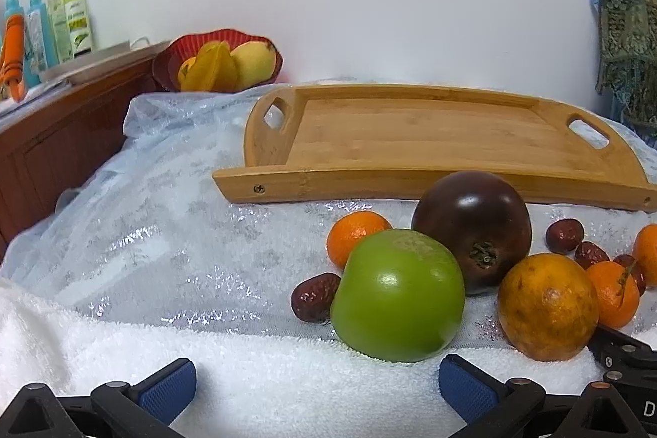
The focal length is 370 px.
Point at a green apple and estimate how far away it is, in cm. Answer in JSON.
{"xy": [398, 303], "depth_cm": 13.6}
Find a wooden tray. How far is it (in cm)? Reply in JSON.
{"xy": [342, 140], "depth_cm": 32.1}
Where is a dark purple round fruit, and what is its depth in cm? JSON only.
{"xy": [473, 212], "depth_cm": 16.4}
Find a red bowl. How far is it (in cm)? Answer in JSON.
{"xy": [167, 63], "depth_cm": 52.6}
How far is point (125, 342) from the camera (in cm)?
16.8
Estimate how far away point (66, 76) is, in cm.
38.8
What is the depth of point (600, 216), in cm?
22.8
